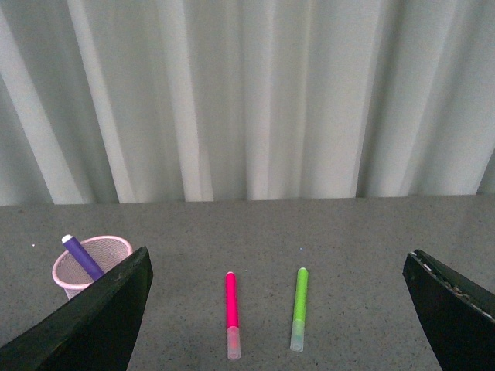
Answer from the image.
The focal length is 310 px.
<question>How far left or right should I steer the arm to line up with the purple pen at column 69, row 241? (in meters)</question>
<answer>left 0.19 meters</answer>
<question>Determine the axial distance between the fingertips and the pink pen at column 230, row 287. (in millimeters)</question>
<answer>about 240 millimeters</answer>
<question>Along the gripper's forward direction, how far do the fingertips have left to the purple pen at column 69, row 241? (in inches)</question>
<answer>about 7 inches</answer>
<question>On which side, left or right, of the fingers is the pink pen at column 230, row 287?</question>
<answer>left</answer>
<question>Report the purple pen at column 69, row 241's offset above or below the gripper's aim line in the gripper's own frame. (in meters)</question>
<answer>down 0.13 meters</answer>
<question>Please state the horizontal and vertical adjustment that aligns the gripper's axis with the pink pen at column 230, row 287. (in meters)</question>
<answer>left 0.03 meters, down 0.28 meters</answer>
